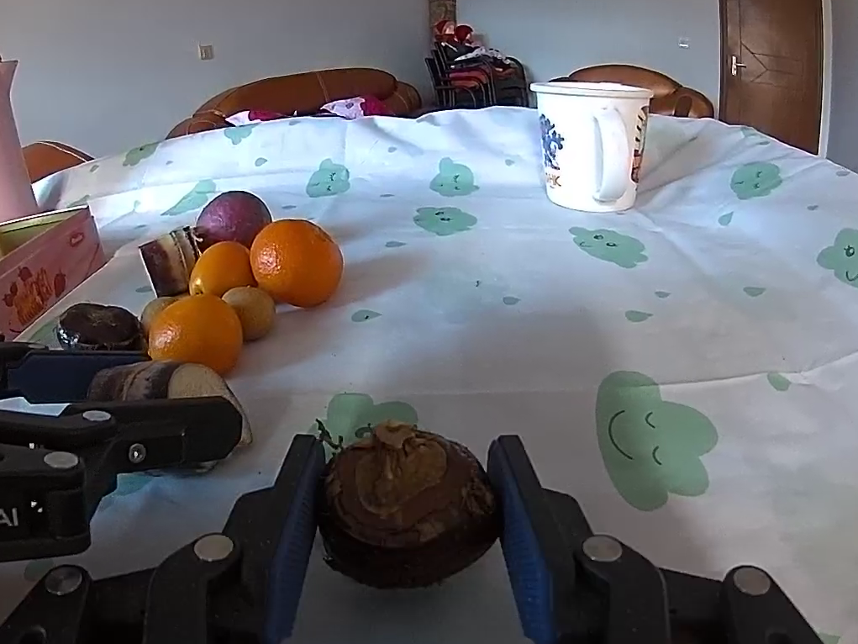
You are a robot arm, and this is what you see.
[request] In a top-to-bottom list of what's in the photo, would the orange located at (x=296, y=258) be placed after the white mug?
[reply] yes
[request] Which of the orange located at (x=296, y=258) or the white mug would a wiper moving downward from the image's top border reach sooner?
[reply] the white mug
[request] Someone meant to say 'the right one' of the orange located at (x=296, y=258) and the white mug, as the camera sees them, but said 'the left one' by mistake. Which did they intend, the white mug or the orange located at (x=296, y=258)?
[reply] the white mug
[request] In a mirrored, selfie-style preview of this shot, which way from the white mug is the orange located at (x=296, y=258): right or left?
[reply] right
